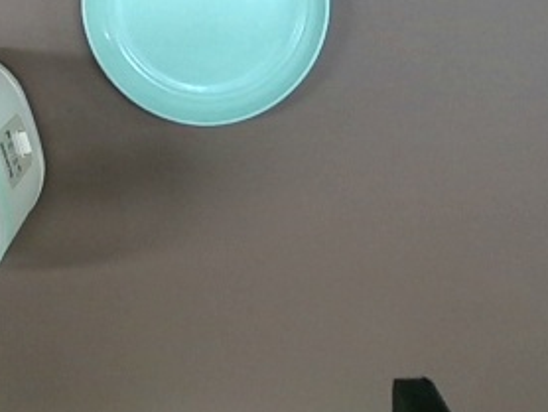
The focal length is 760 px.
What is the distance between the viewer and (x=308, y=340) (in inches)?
28.86

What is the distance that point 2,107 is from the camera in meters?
0.561

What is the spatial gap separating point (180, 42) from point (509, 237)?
339 mm

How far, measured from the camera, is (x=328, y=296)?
71.7 centimetres

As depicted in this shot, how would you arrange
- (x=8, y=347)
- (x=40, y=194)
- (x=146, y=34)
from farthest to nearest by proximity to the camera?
(x=8, y=347) → (x=40, y=194) → (x=146, y=34)

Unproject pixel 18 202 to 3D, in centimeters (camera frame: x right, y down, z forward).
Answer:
(-19.2, -0.3, 56.3)

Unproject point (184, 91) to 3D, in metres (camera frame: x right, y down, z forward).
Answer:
(-0.076, -0.097, 0.630)

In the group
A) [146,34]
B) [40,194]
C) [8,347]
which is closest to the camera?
[146,34]

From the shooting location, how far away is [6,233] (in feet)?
1.724

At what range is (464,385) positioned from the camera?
756mm

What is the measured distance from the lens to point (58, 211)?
0.677m

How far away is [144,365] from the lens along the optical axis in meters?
0.739

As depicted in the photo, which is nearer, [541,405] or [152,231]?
[152,231]

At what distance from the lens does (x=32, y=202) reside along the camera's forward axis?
0.616 m

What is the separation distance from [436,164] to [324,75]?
0.127 m

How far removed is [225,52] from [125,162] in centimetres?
13.3

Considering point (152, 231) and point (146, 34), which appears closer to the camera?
point (146, 34)

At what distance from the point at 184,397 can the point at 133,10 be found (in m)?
0.374

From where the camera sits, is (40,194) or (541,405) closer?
(40,194)

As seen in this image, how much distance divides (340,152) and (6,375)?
15.14 inches

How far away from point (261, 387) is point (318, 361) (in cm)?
6.1

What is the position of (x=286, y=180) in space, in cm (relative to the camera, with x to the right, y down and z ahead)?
(1.0, -2.4, 67.2)

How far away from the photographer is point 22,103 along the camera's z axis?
0.603 meters
